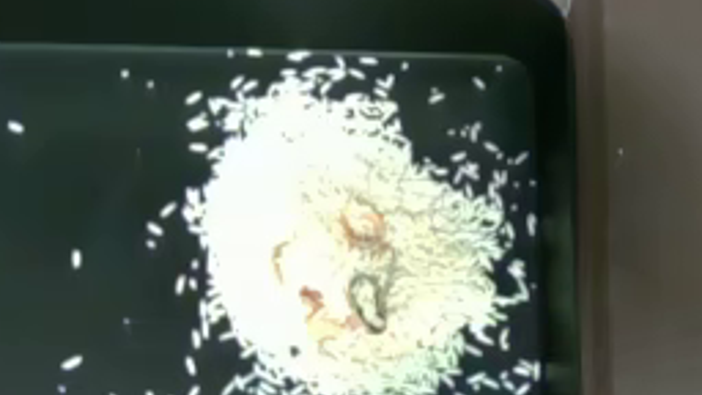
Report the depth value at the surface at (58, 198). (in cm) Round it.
I'd say 36 cm.
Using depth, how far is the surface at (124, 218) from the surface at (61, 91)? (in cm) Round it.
Straight line: 6 cm.
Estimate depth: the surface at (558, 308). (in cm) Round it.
31 cm or so.
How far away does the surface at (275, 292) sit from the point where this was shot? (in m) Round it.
Approximately 0.33 m.
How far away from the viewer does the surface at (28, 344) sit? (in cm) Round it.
Roughly 34 cm from the viewpoint.
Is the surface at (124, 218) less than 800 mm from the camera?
Yes
